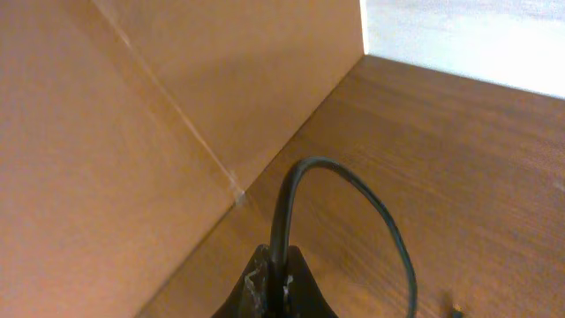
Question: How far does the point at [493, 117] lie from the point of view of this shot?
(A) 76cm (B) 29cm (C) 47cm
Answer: C

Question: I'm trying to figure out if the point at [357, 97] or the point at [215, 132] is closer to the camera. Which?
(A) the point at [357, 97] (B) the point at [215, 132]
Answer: B

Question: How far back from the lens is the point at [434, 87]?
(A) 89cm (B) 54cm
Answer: B

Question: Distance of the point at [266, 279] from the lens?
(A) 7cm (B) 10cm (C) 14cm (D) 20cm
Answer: A

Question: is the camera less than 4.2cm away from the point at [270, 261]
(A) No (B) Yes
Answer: A

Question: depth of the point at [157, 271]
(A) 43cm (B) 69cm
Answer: A

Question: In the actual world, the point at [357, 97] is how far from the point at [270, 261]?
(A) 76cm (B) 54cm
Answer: B

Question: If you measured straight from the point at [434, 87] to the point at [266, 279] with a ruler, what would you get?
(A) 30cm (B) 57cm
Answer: B

